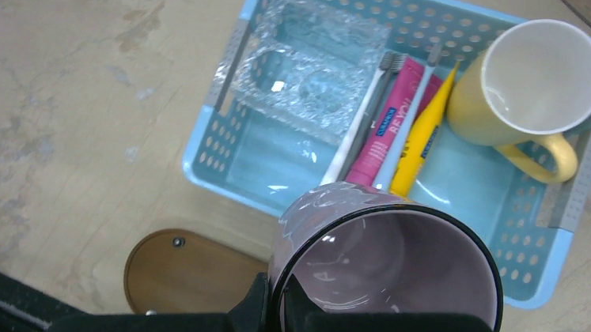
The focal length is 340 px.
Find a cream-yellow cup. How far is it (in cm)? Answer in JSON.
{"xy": [535, 77], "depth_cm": 27.9}
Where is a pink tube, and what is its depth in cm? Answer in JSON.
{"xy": [388, 129], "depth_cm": 32.0}
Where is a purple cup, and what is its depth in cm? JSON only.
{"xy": [384, 267], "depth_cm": 18.9}
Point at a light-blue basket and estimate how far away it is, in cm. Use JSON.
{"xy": [210, 148], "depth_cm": 30.4}
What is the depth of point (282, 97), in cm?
28.3
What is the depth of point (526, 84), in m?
0.292
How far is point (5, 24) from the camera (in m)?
0.418
